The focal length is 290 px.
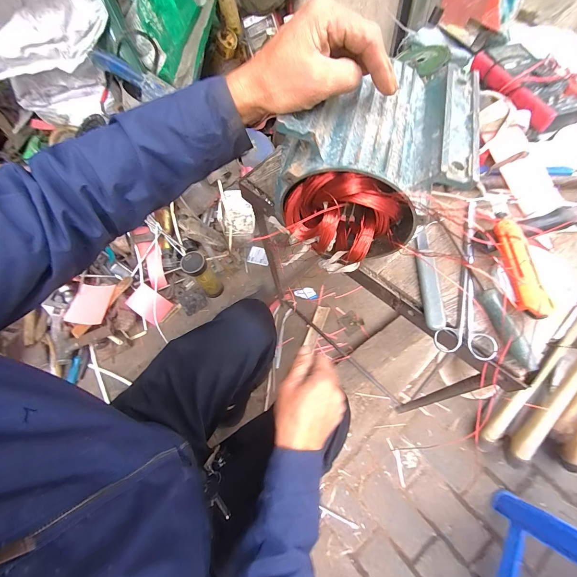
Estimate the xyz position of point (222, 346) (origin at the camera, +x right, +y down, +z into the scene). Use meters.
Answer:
(-0.124, 0.108, 0.538)

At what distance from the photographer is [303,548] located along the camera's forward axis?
0.978ft

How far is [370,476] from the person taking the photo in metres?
0.99

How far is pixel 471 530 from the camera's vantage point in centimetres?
90.3

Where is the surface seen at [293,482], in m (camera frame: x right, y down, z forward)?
(0.005, 0.214, 0.318)

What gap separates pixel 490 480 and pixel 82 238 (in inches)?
51.26

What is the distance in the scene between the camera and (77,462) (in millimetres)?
228

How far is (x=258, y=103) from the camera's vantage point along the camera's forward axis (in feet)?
0.87

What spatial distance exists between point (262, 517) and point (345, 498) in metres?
0.82

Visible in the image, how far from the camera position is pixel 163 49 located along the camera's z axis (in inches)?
31.62

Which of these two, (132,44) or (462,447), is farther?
(462,447)

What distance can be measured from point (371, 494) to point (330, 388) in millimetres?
861

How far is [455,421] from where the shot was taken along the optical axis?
1.03 metres

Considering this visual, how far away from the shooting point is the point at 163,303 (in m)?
0.91

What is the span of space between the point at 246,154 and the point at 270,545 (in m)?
0.99

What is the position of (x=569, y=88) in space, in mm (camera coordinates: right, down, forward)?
(419, -299, 428)

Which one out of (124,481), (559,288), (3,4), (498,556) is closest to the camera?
(124,481)

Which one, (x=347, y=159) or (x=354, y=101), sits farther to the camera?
(x=354, y=101)

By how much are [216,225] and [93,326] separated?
490 mm

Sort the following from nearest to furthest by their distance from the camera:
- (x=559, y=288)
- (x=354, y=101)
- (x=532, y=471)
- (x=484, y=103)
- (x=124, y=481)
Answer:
1. (x=124, y=481)
2. (x=354, y=101)
3. (x=559, y=288)
4. (x=484, y=103)
5. (x=532, y=471)

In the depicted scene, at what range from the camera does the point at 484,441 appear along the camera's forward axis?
3.049 feet

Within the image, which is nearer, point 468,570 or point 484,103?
point 484,103

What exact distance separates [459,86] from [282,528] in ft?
1.72
